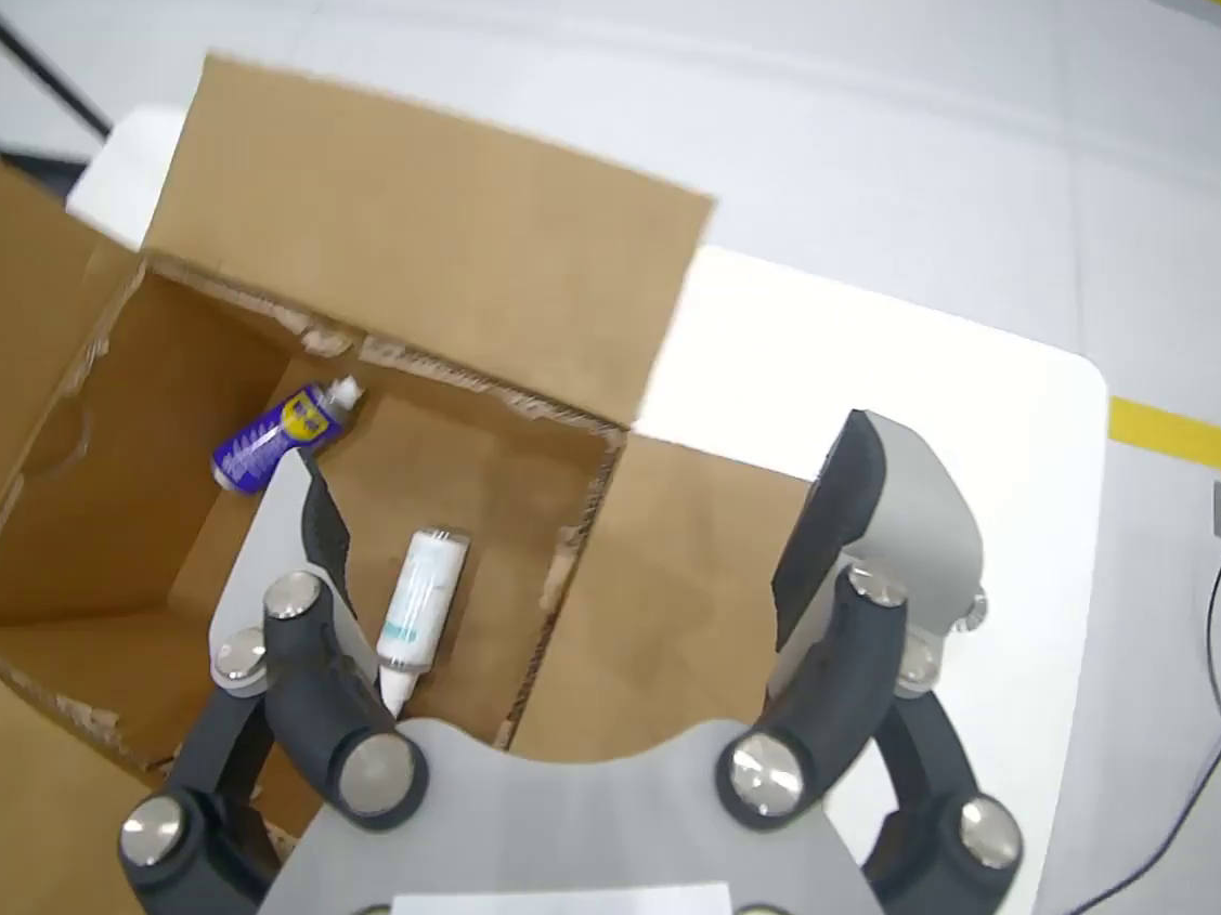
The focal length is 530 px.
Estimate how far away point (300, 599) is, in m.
0.081
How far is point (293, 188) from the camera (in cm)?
27.6
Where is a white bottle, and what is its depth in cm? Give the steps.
Location: (427, 598)
Opposite edges: (387, 612), (443, 629)
Apparent span = √((443 − 387)² + (629 − 612)²) = 59 px
Actual span ≈ 3.8 cm
Distance = focal length × actual span ÷ apparent span = 530 × 3.8 ÷ 59 = 34.1 cm
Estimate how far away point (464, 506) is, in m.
0.396
